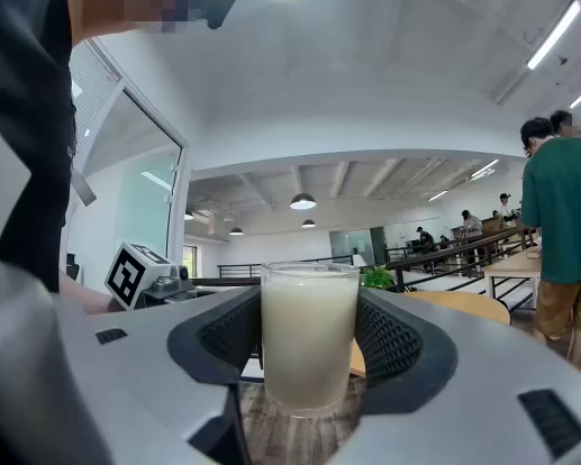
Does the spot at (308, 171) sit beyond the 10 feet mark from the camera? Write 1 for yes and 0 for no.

1

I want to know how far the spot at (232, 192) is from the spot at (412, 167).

About 18.9 feet.

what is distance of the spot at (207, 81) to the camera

About 5.5 feet.

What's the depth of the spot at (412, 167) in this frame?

About 13.5 feet.

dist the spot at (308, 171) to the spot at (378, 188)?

About 9.3 feet.

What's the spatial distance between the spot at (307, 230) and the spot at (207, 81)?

About 18.2 feet.

